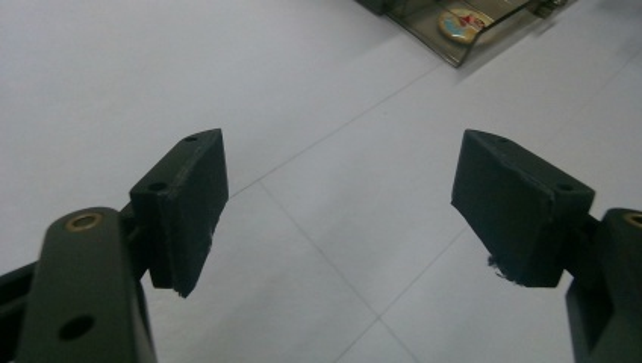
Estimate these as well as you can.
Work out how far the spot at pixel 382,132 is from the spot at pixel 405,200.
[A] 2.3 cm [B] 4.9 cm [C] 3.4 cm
B
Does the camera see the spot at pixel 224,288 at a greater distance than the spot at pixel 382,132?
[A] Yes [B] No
B
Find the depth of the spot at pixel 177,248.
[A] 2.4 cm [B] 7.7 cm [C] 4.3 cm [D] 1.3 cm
B
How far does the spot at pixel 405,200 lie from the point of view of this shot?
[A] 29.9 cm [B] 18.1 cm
B
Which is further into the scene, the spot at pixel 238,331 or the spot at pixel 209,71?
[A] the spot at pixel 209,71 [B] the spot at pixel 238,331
A
